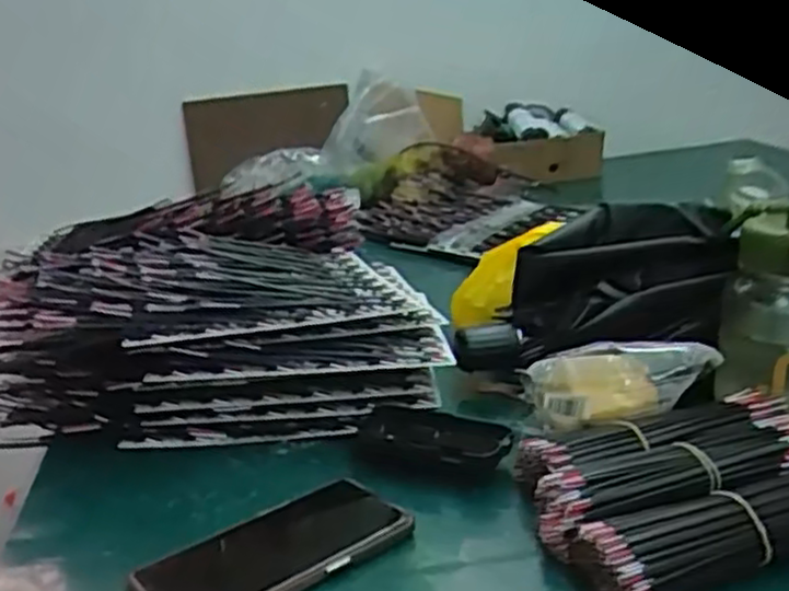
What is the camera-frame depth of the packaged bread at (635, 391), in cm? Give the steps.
Edges: (526, 397), (723, 359)
True size across the view ≈ 14.4 cm
Apparent size = √((723 - 526)² + (397 - 359)²) = 201 px
Focal length ≈ 810 px
Depth = focal length × true size / apparent size = 810 × 14.4 / 201 = 58.0 cm
